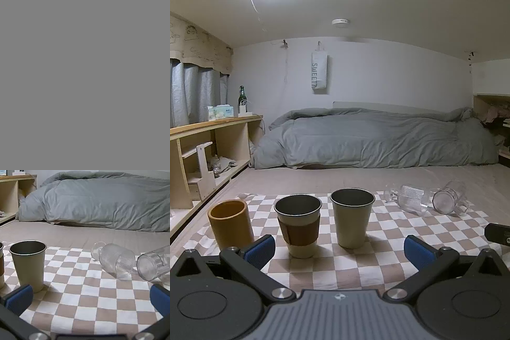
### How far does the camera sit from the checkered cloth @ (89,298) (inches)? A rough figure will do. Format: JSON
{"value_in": 15}

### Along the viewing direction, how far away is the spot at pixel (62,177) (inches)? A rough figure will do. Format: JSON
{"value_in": 54}

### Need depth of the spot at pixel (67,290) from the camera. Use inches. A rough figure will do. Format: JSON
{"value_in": 16}

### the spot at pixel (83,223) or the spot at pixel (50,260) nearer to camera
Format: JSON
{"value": "spot at pixel (50,260)"}

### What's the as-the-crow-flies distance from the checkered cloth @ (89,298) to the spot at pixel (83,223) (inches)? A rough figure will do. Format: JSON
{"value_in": 33}

